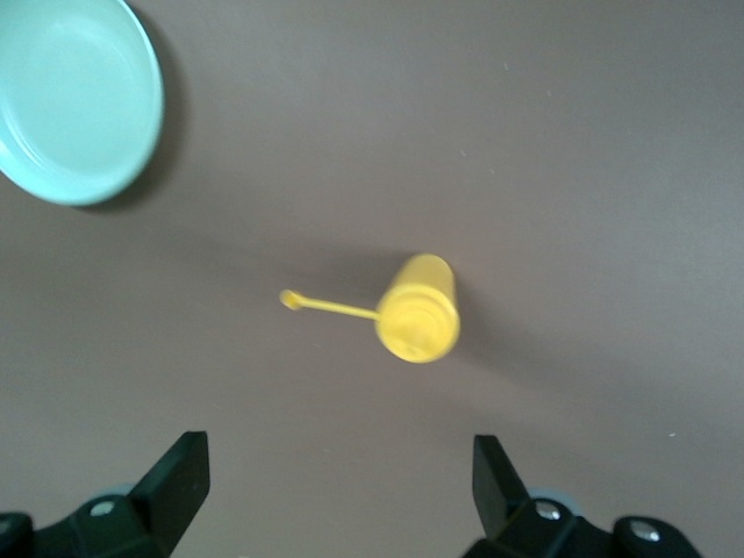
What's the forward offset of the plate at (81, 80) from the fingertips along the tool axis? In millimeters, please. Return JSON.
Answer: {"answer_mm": 280}
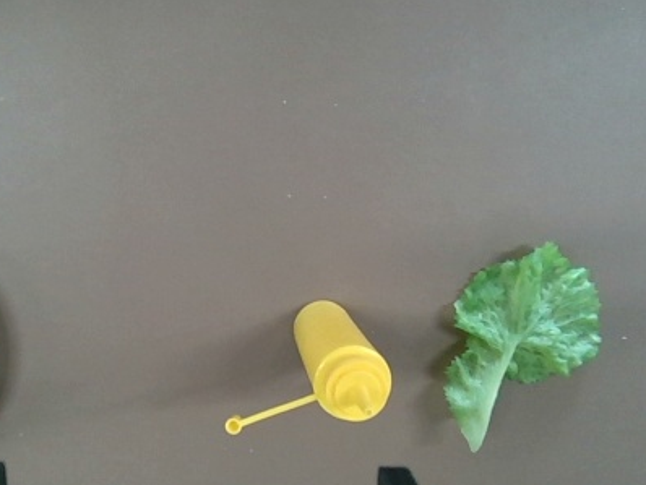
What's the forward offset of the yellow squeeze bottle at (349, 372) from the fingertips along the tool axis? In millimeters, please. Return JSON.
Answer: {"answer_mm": 211}
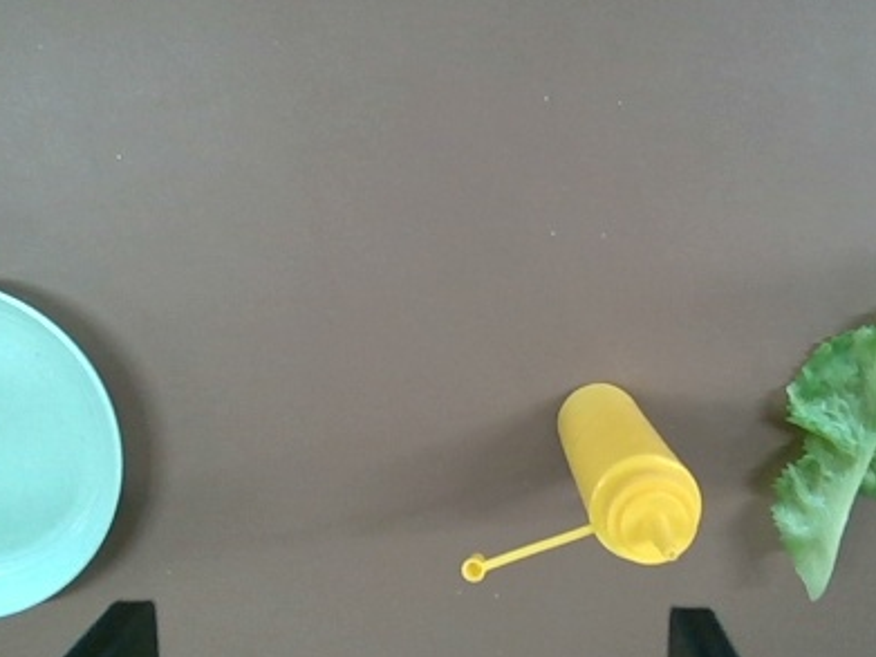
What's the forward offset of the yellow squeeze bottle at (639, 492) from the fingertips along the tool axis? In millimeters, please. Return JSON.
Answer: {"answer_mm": 195}
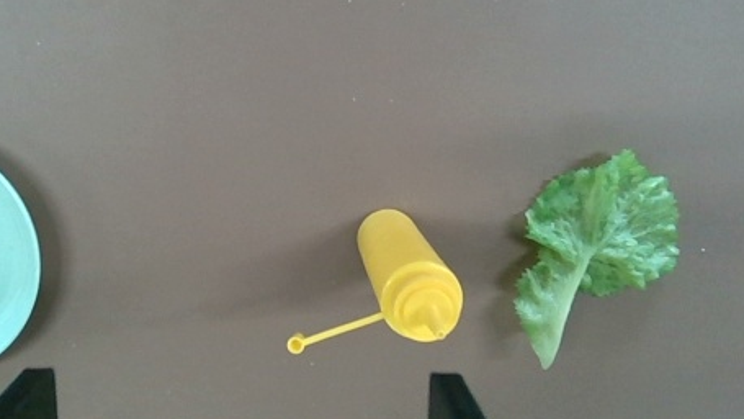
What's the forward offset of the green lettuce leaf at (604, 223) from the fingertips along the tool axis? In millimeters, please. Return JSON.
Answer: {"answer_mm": 317}
